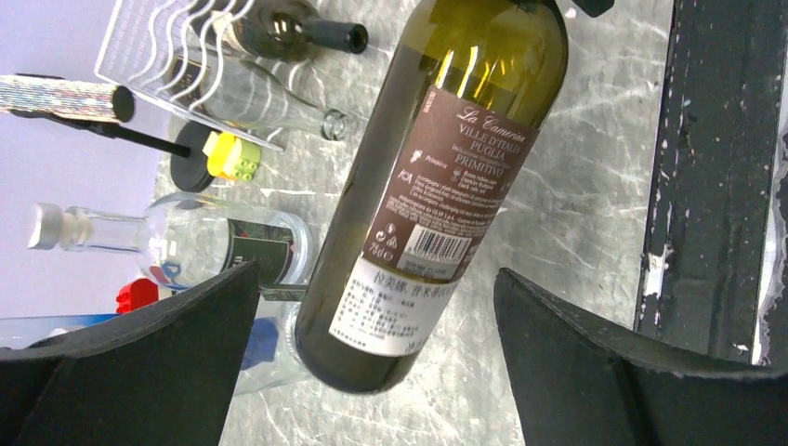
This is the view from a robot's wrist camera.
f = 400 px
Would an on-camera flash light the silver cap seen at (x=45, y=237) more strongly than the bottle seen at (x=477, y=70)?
no
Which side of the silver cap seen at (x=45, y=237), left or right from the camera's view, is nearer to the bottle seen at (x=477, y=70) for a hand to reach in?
right
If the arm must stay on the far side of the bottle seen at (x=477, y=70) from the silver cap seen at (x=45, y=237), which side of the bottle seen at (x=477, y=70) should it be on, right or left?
right
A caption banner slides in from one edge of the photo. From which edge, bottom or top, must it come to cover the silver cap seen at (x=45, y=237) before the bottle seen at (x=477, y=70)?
bottom
